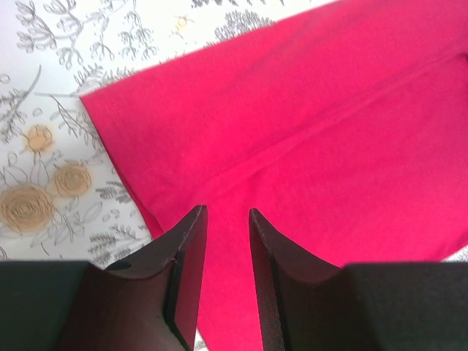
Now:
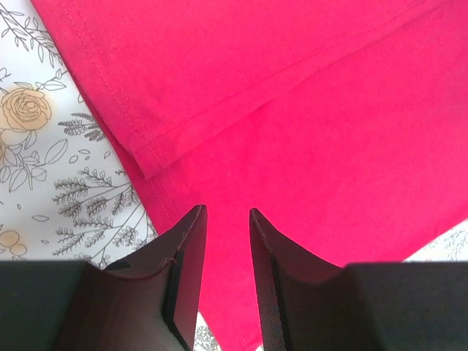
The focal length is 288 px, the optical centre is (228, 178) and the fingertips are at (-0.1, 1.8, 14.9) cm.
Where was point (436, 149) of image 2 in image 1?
[412, 200]
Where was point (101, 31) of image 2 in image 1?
[132, 122]
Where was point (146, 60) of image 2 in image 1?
[166, 141]
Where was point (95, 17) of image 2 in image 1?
[129, 113]
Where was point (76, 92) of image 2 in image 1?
[111, 166]
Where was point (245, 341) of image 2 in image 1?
out of view
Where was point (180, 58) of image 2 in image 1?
[192, 139]
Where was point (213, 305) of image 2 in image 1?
[218, 339]
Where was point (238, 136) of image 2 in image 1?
[238, 196]
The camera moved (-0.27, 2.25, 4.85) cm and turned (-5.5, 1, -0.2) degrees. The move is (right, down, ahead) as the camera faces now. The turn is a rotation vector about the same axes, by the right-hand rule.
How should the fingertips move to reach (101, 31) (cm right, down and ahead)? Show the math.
In image 1: (132, 122)
Lens distortion: small
Without the rotation = (132, 122) rotated by (5.5, -1, 0.2) degrees = (124, 92)
Disparity in y = 92 − 31 = 61 px
Pixels from centre = 92 − 178 = -86 px
Depth = (focal length × move down − pixels from centre × move ahead) ÷ disparity = (288 × 2.25 − (-86) × 4.85) ÷ 61 = (648 − (-417.1)) ÷ 61 = 1065.1 ÷ 61 = 17.5 cm
Right of the camera ≈ -7.8 cm
Down from the camera ≈ -9.1 cm
From the fingertips = (right, down, depth) − fingertips = (-7.8, -9.1, 17.5) − (-0.1, 1.8, 14.9) = (-7.7, -10.9, 2.6) cm
Between the fingers? no
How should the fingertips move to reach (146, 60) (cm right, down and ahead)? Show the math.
In image 1: (166, 141)
Lens distortion: small
Without the rotation = (166, 141) rotated by (5.5, -1, 0.2) degrees = (160, 112)
Disparity in y = 112 − 60 = 52 px
Pixels from centre = 112 − 178 = -66 px
Depth = (focal length × move down − pixels from centre × move ahead) ÷ disparity = (288 × 2.25 − (-66) × 4.85) ÷ 52 = (648 − (-320.1)) ÷ 52 = 968.1 ÷ 52 = 18.6 cm
Right of the camera = (x − centre x) × depth ÷ focal length = (146 − 228) × 18.6 ÷ 288 = -5.3 cm
Down from the camera = (y − centre y) × depth ÷ focal length = (60 − 178) × 18.6 ÷ 288 = -7.6 cm
From the fingertips = (right, down, depth) − fingertips = (-5.3, -7.6, 18.6) − (-0.1, 1.8, 14.9) = (-5.2, -9.4, 3.7) cm
Between the fingers? no
